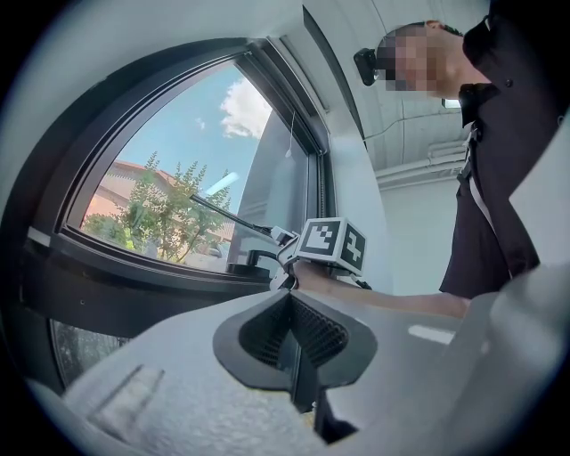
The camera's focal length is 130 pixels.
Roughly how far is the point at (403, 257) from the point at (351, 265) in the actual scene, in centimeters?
210.5 cm
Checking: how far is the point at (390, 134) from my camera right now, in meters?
1.360 m
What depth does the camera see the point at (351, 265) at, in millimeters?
162 mm
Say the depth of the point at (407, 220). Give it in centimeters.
162.5 cm
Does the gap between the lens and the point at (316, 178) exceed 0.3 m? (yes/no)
Yes
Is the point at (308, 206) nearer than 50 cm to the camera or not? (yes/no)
No
